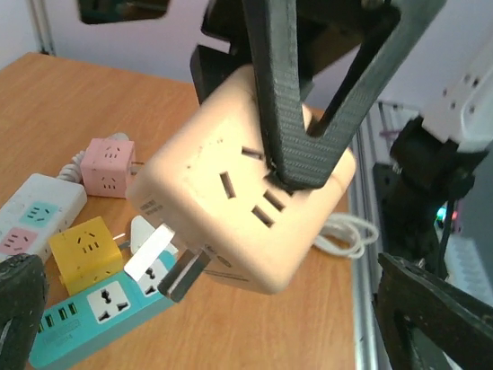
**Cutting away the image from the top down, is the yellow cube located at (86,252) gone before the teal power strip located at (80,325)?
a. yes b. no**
a.

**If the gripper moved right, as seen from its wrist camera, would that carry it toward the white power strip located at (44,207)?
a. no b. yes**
a.

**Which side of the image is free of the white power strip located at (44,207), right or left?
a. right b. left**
a.

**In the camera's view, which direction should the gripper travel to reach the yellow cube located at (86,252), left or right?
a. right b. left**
b.

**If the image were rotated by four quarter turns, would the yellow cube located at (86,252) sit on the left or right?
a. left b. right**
a.

